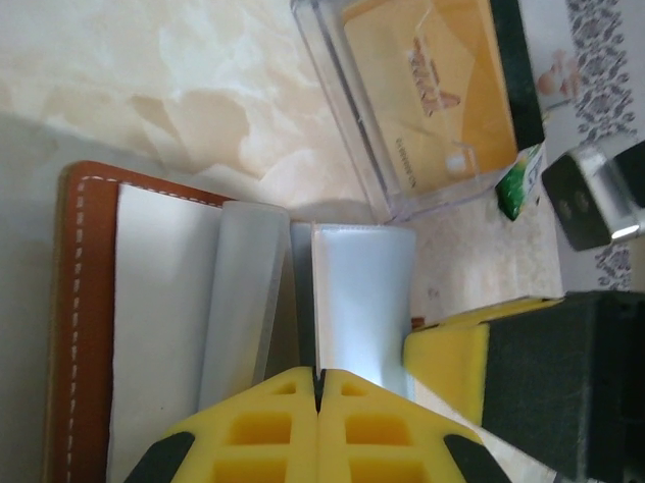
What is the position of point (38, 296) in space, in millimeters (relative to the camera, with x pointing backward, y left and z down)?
(-82, 59, 11)

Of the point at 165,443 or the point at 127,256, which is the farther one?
the point at 127,256

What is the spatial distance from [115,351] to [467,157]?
16.3 centimetres

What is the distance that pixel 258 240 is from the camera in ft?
0.349

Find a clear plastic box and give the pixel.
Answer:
(343,109)

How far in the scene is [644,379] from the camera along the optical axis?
0.128 metres

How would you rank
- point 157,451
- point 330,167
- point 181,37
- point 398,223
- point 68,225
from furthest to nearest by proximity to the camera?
point 398,223 → point 330,167 → point 181,37 → point 68,225 → point 157,451

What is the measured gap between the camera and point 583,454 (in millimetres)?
127

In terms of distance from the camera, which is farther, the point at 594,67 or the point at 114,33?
the point at 594,67

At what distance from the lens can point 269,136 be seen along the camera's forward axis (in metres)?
0.141

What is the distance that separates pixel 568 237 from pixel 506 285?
174mm

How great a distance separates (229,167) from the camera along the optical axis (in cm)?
12.6

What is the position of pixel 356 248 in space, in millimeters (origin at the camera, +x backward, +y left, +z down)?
(-149, -13, 2)

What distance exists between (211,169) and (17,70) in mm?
51

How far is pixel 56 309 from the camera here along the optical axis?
3.15 inches

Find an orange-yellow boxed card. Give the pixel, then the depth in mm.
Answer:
[435, 89], 178 mm

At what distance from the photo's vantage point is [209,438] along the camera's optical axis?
0.061 m

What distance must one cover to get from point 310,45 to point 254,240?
3.98 inches

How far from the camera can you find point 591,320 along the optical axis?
13.0 cm
